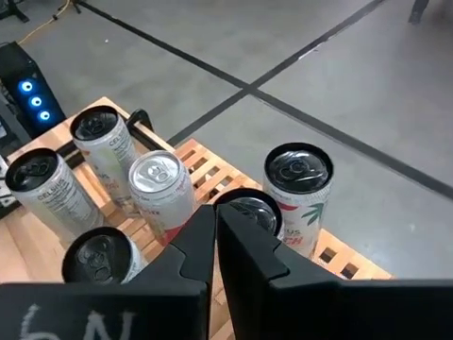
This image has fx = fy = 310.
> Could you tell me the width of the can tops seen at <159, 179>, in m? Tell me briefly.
Maybe 0.053 meters.
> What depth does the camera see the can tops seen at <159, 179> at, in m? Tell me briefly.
That's 0.304 meters.
